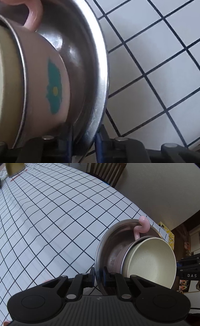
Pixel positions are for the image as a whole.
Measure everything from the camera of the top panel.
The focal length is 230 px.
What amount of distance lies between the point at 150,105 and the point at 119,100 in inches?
1.09

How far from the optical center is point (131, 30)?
0.22 m

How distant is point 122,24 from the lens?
0.22 metres

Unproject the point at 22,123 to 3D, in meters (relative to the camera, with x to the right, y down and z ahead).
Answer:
(-0.041, 0.022, 0.114)

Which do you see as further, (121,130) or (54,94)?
(121,130)

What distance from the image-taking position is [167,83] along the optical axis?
0.642 ft

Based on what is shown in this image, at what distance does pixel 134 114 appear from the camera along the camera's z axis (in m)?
0.20

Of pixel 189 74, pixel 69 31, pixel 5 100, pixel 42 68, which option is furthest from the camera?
pixel 189 74

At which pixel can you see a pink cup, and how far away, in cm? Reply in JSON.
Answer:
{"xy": [47, 77], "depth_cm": 13.2}

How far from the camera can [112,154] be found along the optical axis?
0.10 meters

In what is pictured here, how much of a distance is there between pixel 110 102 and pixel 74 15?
0.09 metres

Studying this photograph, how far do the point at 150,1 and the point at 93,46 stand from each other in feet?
0.37

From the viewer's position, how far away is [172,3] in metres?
0.21

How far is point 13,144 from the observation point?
0.374 ft

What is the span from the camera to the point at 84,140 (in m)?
0.13

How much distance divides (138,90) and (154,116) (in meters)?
0.03

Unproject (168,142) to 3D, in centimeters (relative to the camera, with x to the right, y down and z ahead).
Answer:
(5.9, 5.2, 18.4)

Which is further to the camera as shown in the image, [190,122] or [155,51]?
[155,51]
